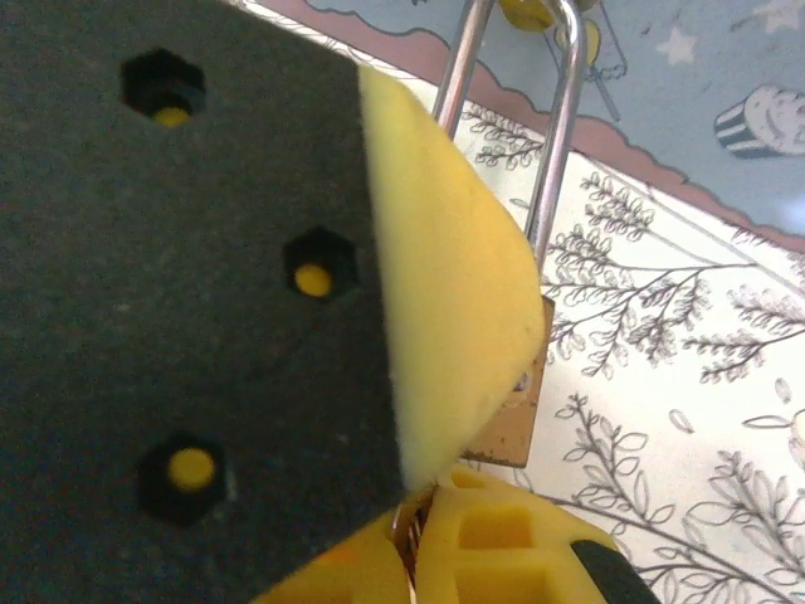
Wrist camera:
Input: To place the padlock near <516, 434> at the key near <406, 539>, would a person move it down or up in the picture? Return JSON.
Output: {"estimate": "down"}
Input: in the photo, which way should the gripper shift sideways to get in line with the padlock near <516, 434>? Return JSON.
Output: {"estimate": "right"}
